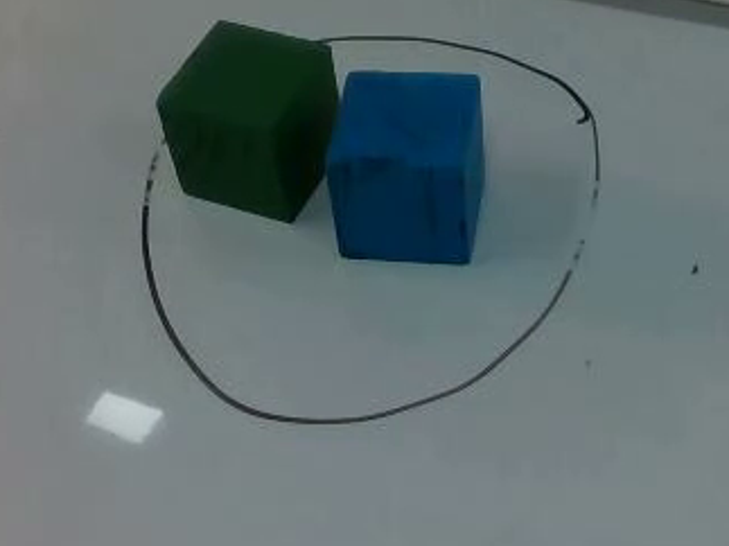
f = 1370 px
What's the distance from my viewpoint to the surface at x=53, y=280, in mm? Roughly 514 mm.
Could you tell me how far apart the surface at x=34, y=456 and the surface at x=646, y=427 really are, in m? 0.201 m
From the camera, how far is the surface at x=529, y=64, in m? The surface at x=529, y=64 sits about 0.568 m away.
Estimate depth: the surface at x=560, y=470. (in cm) Maybe 43.1 cm.
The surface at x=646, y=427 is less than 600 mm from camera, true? yes
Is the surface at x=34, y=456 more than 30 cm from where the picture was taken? yes
